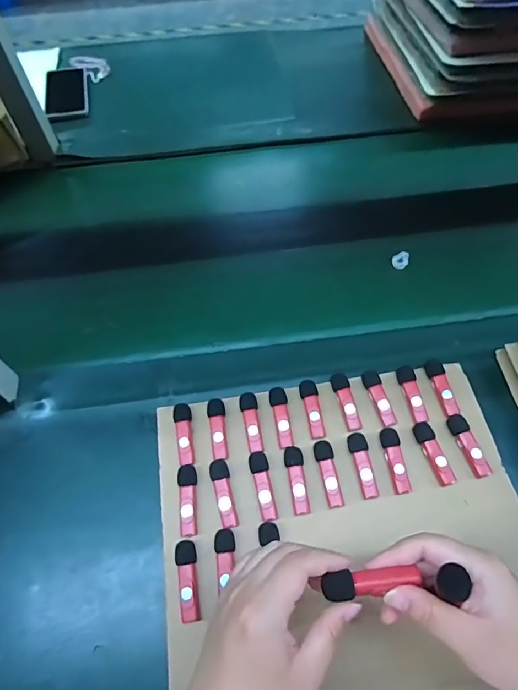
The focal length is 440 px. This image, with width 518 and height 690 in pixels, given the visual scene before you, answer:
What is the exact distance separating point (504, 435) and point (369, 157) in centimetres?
51.8

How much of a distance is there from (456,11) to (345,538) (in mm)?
729

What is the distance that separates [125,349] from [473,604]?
0.42 m

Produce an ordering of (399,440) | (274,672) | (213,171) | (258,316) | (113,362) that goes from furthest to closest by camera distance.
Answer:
(213,171)
(258,316)
(113,362)
(399,440)
(274,672)

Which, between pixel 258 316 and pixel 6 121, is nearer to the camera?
pixel 258 316

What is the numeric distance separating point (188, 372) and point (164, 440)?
0.288ft

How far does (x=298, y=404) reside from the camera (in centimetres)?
48.0

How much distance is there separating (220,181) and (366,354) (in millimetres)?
421

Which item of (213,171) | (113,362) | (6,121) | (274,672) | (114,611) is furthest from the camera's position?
(213,171)

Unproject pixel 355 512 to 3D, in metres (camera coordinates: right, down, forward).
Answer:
(0.097, 0.168, 0.439)

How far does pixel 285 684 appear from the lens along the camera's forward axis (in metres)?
0.26

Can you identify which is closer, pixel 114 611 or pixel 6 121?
pixel 114 611

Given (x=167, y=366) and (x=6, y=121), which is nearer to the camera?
(x=167, y=366)

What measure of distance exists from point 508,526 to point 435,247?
0.43 m

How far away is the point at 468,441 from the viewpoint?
0.46m

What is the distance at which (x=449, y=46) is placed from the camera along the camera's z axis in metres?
0.67

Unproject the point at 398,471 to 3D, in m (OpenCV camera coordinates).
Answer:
(0.140, 0.127, 0.440)

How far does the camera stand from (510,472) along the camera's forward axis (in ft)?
1.56

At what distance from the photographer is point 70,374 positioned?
503 millimetres

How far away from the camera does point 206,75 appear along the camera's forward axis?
840 mm

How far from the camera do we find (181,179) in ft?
2.47

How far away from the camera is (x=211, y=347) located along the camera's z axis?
543 mm

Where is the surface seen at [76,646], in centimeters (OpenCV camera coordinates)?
(-16.3, 26.9, 39.3)
